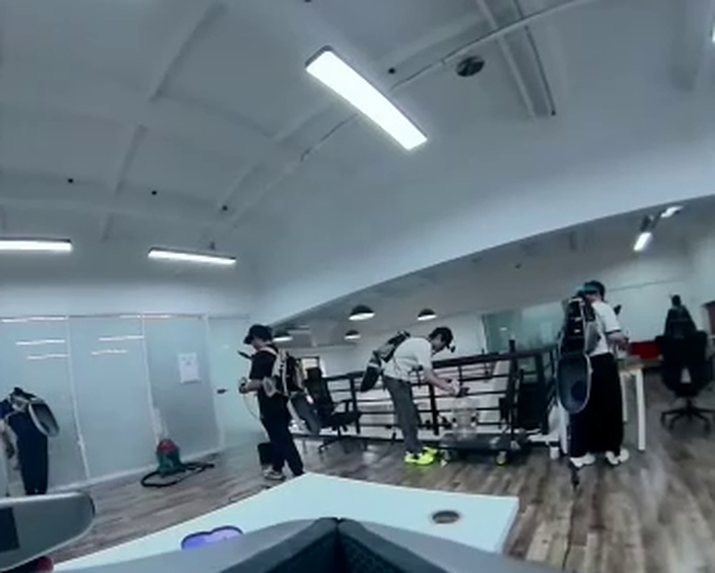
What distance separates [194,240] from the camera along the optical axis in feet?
15.521

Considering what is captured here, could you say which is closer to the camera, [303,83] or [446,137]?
[303,83]

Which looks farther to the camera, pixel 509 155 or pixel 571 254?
pixel 571 254

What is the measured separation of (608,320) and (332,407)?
3.167 m

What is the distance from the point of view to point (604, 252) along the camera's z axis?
14.803ft

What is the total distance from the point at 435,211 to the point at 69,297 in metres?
4.823

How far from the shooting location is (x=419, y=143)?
8.285 feet

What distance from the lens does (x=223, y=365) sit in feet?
15.467

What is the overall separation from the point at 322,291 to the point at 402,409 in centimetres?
225.2

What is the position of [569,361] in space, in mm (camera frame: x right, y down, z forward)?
(1613, 488, 2069)

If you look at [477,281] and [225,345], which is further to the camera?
[477,281]

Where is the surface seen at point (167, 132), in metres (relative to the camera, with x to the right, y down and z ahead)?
(-1.875, -1.668, 2.884)

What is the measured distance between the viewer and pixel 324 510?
53.8 cm

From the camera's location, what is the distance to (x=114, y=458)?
299.2 centimetres

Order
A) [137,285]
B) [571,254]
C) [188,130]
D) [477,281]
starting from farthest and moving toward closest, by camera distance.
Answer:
[477,281] > [571,254] > [137,285] > [188,130]

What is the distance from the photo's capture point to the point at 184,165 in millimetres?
3410

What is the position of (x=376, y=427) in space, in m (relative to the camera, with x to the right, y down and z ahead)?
(0.298, 2.086, 4.304)

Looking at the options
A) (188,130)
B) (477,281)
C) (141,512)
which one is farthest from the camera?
(477,281)

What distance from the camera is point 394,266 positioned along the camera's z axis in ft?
12.612

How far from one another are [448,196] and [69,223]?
475.2 cm

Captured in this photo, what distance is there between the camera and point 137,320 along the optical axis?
3.939m

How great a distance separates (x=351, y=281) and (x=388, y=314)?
6.820 ft

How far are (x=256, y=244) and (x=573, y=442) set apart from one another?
5212 millimetres
